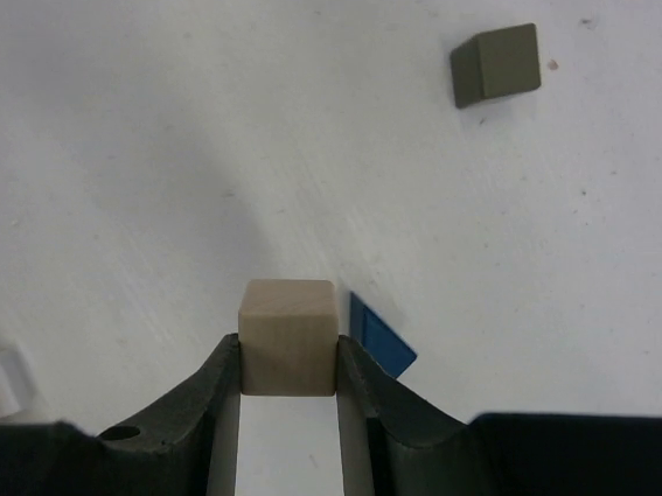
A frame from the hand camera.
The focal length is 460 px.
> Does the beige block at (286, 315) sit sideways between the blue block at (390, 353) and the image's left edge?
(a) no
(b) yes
b
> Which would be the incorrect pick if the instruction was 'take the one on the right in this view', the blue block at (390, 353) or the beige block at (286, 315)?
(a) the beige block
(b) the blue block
a
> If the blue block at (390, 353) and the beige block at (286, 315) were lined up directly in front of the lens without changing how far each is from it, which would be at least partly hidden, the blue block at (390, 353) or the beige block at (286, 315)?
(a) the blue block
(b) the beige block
a
